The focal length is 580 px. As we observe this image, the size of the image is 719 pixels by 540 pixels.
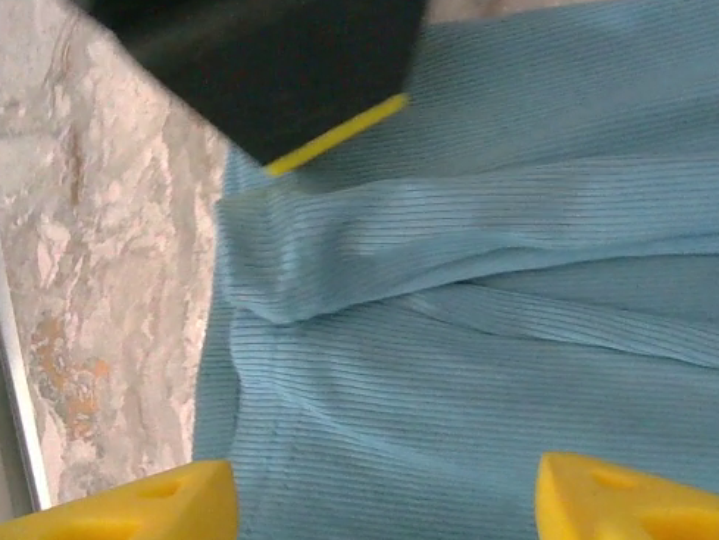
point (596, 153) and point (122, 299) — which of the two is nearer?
point (596, 153)

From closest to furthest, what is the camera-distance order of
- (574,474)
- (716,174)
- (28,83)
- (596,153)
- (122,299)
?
(574,474) → (716,174) → (596,153) → (122,299) → (28,83)

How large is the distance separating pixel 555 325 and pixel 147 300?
11.3 cm

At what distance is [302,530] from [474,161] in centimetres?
10.5

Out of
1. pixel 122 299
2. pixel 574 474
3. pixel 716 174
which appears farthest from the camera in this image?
pixel 122 299

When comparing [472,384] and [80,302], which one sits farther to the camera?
[80,302]

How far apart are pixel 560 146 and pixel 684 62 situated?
0.040 metres

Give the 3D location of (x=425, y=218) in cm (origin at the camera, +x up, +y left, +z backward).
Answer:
(1.2, -1.6, -13.6)

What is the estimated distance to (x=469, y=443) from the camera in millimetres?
138

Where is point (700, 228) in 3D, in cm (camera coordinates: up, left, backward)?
(1.0, -8.0, -13.1)

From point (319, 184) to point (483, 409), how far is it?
2.87 inches

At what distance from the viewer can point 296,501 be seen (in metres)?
0.142

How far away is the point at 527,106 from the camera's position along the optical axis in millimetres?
157

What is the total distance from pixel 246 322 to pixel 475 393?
0.200 ft

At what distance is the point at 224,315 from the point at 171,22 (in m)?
0.089

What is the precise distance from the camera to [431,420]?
14.1cm

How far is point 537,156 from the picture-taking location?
0.153 meters

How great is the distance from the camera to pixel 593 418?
0.436 feet

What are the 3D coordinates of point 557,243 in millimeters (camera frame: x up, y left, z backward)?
(6, -47, -134)

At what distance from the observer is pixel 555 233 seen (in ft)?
0.437

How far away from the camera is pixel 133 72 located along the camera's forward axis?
191 mm

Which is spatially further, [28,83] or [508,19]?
[28,83]

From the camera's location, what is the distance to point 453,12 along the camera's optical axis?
0.170 metres
